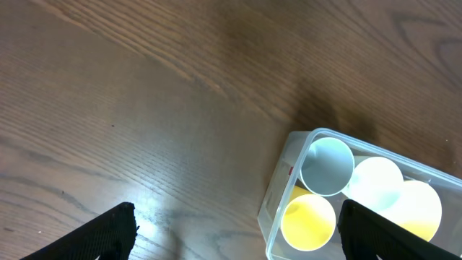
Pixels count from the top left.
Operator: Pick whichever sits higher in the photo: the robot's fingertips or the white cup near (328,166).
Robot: The white cup near (328,166).
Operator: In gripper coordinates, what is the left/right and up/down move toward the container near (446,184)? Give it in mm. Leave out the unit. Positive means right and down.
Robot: [303, 142]
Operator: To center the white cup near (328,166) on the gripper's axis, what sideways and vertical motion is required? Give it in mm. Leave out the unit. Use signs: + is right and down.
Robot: [144, 133]
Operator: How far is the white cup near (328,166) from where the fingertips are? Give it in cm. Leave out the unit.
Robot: 30
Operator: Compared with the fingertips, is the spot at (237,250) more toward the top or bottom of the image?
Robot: Bottom.
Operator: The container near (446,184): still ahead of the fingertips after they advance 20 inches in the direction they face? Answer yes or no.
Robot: No.
